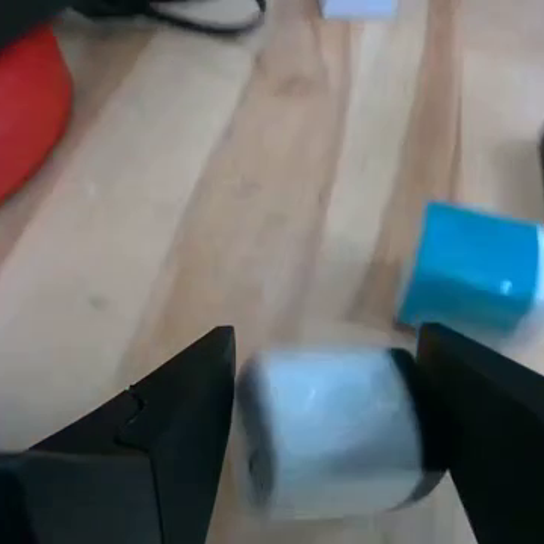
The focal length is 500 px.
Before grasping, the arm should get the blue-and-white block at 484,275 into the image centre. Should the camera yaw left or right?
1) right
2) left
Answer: 1
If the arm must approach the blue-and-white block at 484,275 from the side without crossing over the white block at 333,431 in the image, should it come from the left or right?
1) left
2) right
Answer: 2
